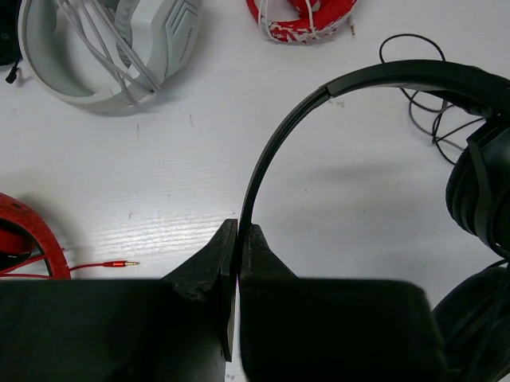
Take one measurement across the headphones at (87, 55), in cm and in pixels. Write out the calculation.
Real span: about 17.8 cm
Edge pixels: (23, 55), (189, 55)
Span in pixels = 189 - 23 = 166 px
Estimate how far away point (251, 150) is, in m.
0.372
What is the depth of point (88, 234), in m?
0.358
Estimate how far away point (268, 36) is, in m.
0.379
